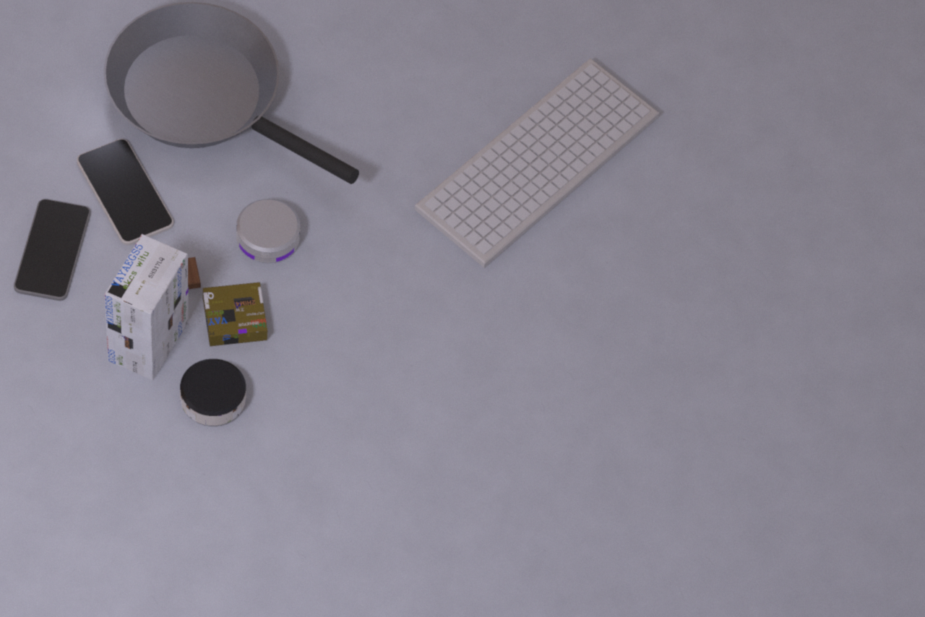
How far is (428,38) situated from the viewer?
4009 mm

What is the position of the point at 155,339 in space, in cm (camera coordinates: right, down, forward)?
(-39.1, 4.0, 361.8)

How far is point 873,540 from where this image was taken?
11.977ft

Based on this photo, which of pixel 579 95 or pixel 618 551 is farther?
pixel 579 95

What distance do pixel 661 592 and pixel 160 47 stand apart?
1.056 m

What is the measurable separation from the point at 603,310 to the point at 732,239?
0.714 feet

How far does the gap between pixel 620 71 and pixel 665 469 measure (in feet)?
2.085

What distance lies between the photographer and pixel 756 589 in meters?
3.601

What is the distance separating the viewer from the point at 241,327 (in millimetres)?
3709

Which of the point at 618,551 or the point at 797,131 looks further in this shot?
the point at 797,131

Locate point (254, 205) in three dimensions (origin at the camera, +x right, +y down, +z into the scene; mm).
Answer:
(-279, -138, 3799)

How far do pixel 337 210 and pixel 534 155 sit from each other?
284 mm

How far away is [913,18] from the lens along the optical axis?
4.096 metres

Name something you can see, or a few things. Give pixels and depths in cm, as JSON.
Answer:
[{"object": "pan", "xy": [201, 80], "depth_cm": 393.6}]

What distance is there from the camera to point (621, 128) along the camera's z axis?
3.933 meters

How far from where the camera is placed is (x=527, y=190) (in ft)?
12.691

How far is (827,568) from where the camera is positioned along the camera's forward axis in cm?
362.4
